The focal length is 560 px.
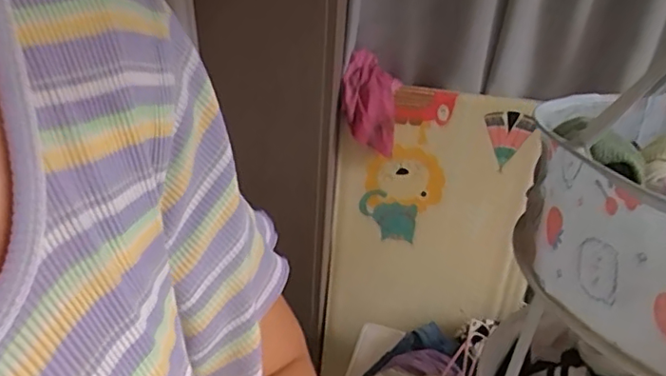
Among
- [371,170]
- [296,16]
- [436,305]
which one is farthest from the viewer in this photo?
[436,305]

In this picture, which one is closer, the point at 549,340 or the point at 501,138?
the point at 549,340

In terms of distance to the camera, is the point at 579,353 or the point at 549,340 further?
the point at 549,340

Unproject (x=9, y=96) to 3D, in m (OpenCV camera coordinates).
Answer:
(-0.093, -0.026, 0.164)

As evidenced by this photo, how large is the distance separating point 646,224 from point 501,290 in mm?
874

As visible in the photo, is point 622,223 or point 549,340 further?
point 549,340

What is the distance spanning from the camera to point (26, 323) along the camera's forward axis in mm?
165

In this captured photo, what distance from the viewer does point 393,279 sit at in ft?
3.919

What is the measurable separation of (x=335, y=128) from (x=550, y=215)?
0.620 m

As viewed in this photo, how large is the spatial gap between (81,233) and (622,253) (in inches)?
12.52

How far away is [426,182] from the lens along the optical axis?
1.074 m

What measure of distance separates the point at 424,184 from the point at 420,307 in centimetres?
29.1

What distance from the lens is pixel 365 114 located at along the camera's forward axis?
98.9 cm

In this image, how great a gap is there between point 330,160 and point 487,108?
0.980ft

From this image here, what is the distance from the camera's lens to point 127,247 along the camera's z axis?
7.71 inches

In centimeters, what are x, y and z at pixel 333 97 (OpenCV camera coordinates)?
(0.1, -16.1, 99.8)

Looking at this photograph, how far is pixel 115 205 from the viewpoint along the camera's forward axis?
0.628 feet

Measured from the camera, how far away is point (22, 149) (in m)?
0.165

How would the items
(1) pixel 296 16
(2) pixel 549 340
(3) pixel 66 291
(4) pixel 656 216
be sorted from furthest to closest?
(1) pixel 296 16
(2) pixel 549 340
(4) pixel 656 216
(3) pixel 66 291

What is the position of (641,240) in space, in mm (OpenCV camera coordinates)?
(186, 31, 339)

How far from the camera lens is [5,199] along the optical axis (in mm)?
163

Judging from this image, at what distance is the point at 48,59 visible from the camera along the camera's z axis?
6.78 inches

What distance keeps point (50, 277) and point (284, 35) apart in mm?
872
